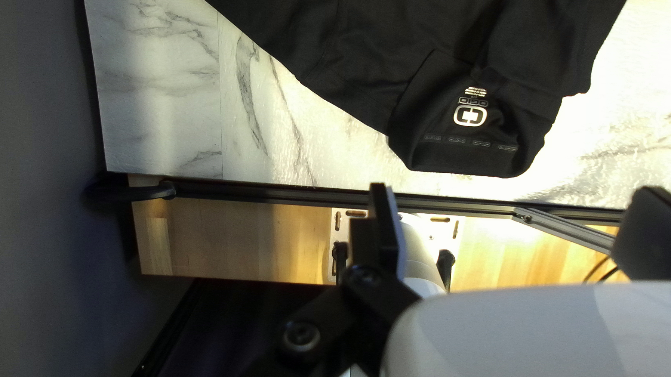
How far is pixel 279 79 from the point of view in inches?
19.88

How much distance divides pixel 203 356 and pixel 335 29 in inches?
24.91

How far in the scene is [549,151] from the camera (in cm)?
52.7

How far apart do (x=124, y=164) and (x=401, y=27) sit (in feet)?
1.312

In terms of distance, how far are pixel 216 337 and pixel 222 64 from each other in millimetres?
554

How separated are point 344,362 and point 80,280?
0.561 metres

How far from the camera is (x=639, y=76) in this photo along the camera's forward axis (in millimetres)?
492

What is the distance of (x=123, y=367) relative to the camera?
2.168 feet

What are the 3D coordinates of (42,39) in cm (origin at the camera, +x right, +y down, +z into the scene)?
(-31.7, -16.1, 44.0)

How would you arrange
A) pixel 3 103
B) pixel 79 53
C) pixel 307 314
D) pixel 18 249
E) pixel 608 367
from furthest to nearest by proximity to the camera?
pixel 79 53, pixel 18 249, pixel 3 103, pixel 307 314, pixel 608 367

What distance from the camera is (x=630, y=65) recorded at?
0.488 meters

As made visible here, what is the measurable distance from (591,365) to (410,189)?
1.620 ft

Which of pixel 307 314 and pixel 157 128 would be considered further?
pixel 157 128

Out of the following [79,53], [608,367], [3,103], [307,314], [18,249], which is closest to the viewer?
[608,367]

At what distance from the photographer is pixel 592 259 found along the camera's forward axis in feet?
1.905

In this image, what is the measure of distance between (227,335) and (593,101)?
2.433 ft

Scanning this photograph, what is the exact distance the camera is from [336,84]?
502mm

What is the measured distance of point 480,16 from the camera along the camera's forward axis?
1.539ft

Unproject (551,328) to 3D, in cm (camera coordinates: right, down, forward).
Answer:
(3.7, 2.4, 6.8)

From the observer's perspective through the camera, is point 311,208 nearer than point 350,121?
No

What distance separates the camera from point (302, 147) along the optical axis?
53.4 centimetres

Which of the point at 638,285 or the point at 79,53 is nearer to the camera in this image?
the point at 638,285

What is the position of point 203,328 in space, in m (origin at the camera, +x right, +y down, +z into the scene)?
(-0.273, 0.289, 0.825)
